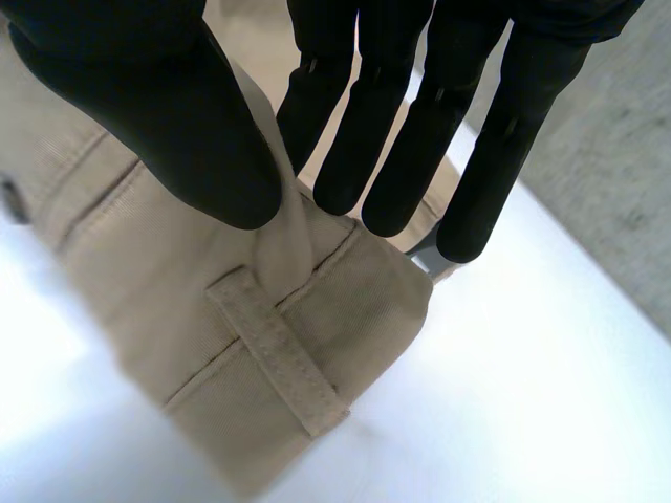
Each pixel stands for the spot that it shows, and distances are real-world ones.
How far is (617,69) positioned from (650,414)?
41.3cm

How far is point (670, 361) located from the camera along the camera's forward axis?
496mm

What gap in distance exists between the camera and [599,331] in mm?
474

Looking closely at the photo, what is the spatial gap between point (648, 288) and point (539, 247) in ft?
0.503

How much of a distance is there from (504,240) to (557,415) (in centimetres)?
20.8

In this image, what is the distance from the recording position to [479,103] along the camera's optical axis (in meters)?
0.653

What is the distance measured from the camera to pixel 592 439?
0.381m

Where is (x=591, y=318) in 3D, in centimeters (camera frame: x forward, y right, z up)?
(48.5, 30.8, -8.3)

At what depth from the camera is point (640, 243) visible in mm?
530

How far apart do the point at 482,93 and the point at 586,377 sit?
44.0 cm

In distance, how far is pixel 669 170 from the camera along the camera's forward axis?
1.631ft

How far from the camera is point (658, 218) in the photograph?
0.512m

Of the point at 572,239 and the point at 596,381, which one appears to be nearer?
the point at 596,381

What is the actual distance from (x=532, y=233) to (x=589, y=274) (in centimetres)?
9.3

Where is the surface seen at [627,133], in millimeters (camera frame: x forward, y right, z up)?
(522, 377, 146)

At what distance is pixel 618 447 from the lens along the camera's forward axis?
15.25 inches

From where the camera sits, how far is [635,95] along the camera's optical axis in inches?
20.09

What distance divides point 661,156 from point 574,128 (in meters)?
0.108

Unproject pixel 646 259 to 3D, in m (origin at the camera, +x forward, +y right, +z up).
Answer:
(0.527, 0.405, -0.015)

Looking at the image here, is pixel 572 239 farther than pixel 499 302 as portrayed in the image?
Yes
